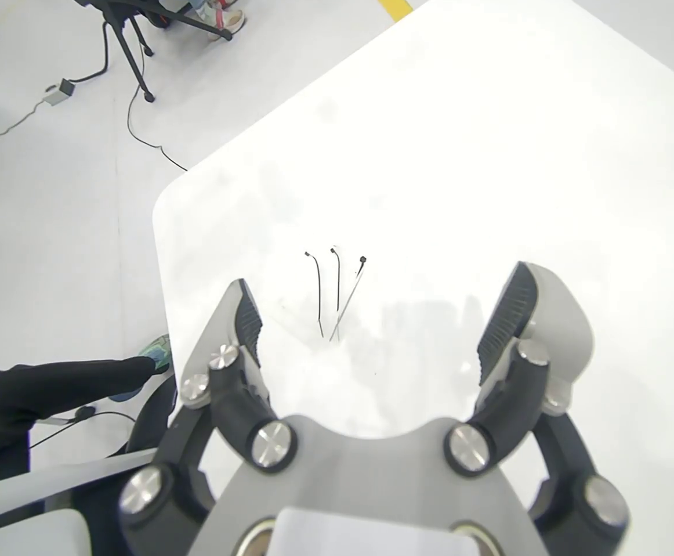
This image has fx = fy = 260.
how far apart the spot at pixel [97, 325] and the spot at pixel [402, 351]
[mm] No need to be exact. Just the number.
1904
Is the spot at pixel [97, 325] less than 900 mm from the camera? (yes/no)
No
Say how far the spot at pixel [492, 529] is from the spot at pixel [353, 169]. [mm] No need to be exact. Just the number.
308
